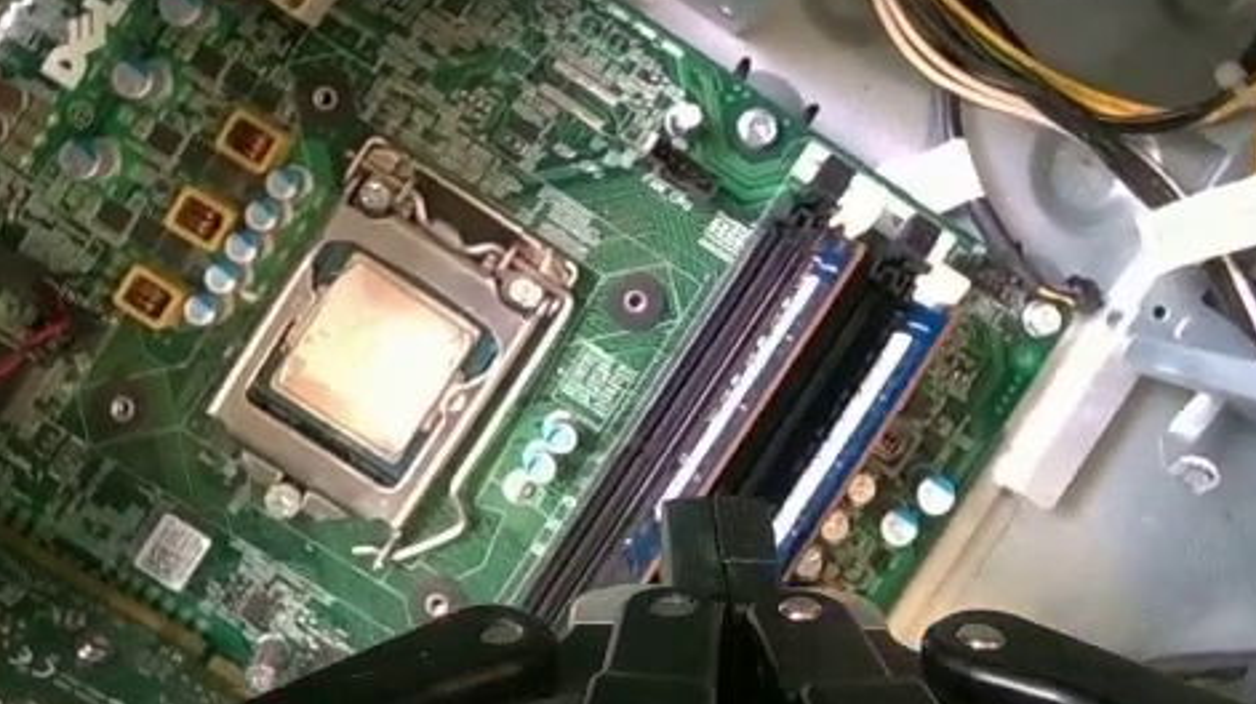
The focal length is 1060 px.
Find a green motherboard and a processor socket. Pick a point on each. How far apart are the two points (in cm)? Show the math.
Green motherboard: at (230, 54), depth: about 21.0 cm
Processor socket: at (377, 380), depth: about 21.0 cm
Offset across the image: about 7.1 cm
Depth offset = 21.0 - 21.0 = 0.0 cm
Total distance = sqrt(offset across the image^2 + depth offset^2) = sqrt(7.1^2 + 0.0^2) = 7.1 cm
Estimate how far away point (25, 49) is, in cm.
20.9
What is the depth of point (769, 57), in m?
0.226
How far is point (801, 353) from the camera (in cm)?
20.0
